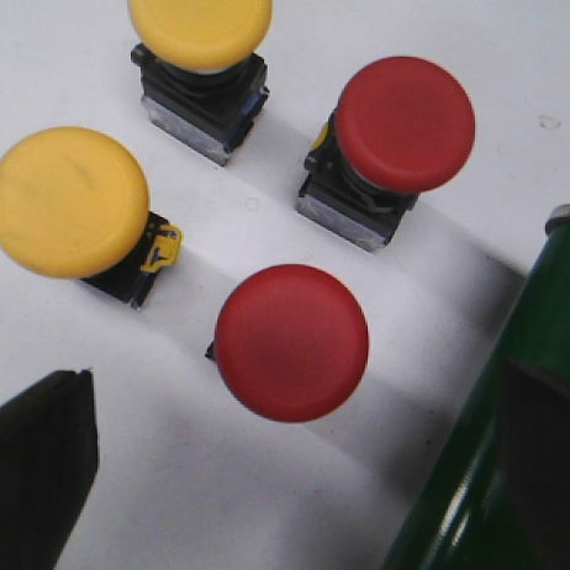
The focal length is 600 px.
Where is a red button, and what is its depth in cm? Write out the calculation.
Location: (290, 346)
Edges: (237, 288), (347, 398)
Size in the image = √((347 - 237)² + (398 - 288)²) = 156 px
Physical size ≈ 3.8 cm
Distance = focal length · physical size / size in the image = 600 · 3.8 / 156 = 14.6 cm
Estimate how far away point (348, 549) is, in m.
0.211
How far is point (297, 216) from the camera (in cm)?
23.2
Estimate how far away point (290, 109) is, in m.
0.240
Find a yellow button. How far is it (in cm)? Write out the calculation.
Location: (68, 194)
Edges: (67, 127), (67, 276)
Size in the image = 276 - 127 = 149 px
Physical size ≈ 3.8 cm
Distance = focal length · physical size / size in the image = 600 · 3.8 / 149 = 15.3 cm
